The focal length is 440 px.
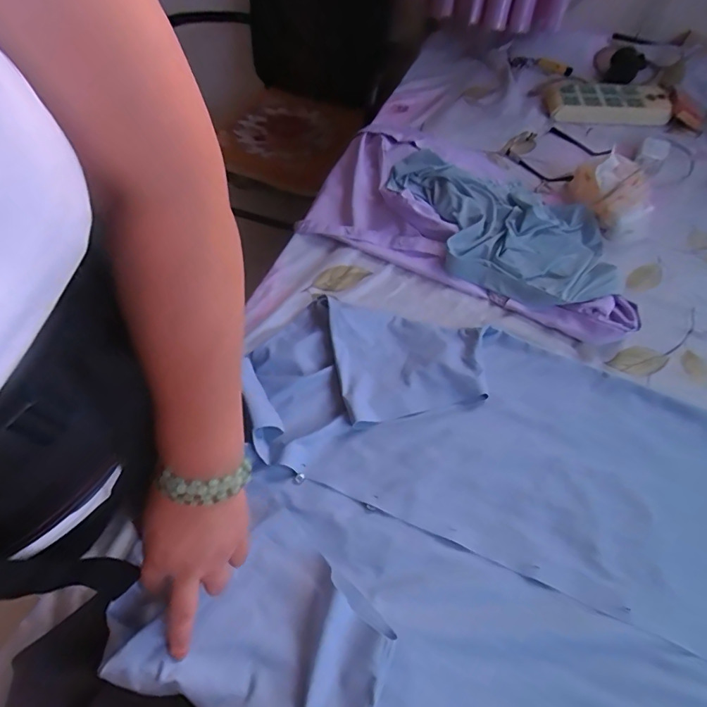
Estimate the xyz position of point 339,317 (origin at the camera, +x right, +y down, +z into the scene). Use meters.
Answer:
(-0.018, -0.048, 0.579)

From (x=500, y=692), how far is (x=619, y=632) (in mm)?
124

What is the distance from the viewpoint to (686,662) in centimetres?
38.8

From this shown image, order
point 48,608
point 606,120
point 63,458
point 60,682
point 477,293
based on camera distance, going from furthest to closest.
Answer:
point 606,120 > point 477,293 > point 48,608 > point 60,682 > point 63,458

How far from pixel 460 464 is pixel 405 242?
1.150 feet

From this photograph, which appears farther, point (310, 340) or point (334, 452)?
point (310, 340)

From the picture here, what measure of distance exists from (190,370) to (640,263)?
672mm

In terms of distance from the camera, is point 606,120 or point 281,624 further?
point 606,120

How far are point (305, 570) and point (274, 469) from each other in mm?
109

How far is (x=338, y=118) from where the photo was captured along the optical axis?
3.743 ft

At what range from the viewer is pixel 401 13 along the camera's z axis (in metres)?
1.09

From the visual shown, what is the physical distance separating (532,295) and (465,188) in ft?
0.74

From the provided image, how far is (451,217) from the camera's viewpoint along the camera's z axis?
66.9 cm

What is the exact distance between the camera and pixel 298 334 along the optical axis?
574 mm

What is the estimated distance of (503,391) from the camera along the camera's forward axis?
537mm

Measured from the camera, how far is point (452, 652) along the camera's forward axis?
398 millimetres

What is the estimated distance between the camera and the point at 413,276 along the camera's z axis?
640 mm

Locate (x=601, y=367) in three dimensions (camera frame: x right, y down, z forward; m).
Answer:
(0.320, 0.019, 0.564)

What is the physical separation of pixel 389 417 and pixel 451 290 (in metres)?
0.22

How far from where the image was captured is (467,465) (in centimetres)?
49.1

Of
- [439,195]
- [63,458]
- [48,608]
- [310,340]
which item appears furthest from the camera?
[439,195]

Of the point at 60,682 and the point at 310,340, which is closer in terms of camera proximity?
the point at 60,682

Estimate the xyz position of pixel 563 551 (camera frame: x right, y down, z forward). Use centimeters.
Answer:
(21.2, 20.0, 44.0)
